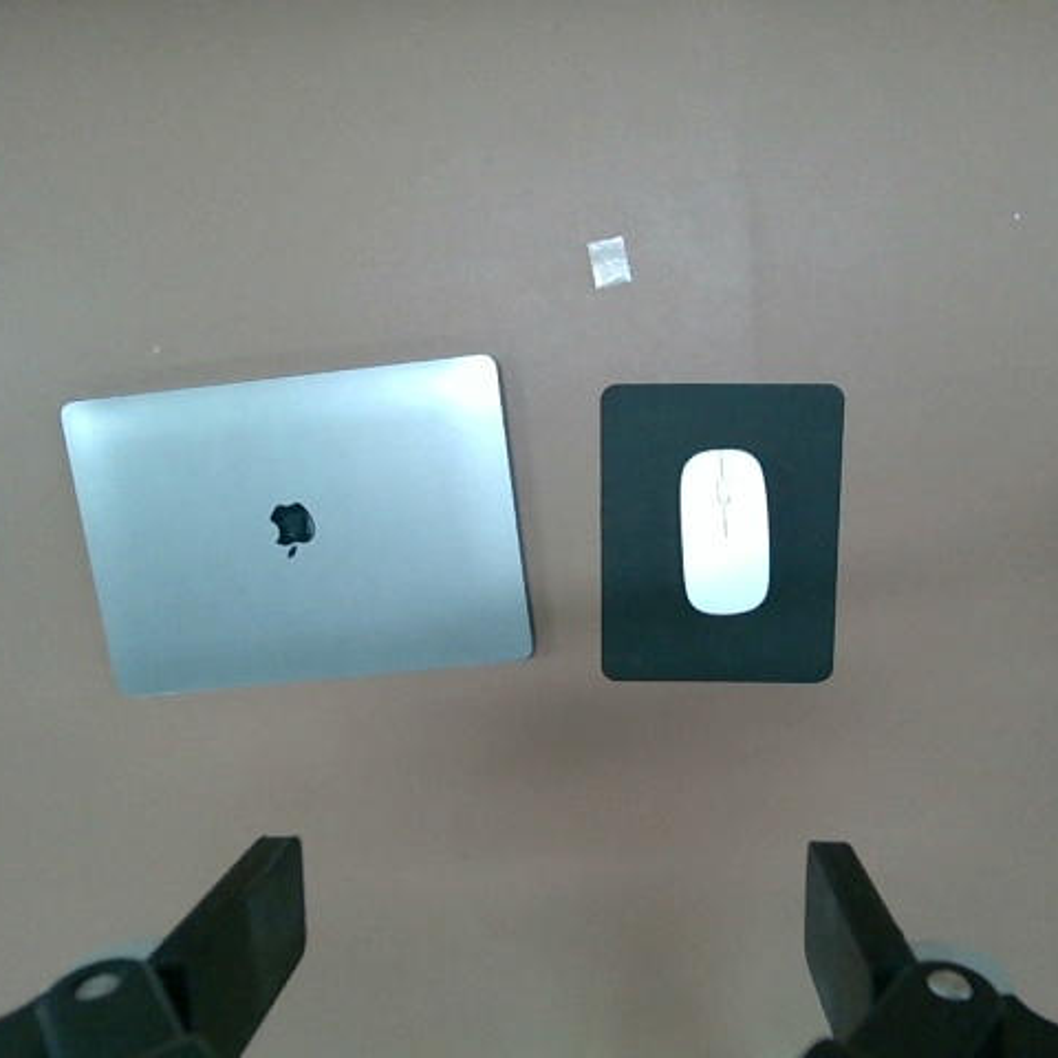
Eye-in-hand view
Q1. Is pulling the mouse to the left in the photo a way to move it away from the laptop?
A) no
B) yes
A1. A) no

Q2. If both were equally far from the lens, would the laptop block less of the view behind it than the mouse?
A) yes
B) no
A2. B) no

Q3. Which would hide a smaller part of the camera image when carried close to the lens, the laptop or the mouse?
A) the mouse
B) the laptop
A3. A) the mouse

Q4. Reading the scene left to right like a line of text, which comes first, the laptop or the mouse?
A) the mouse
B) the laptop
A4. B) the laptop

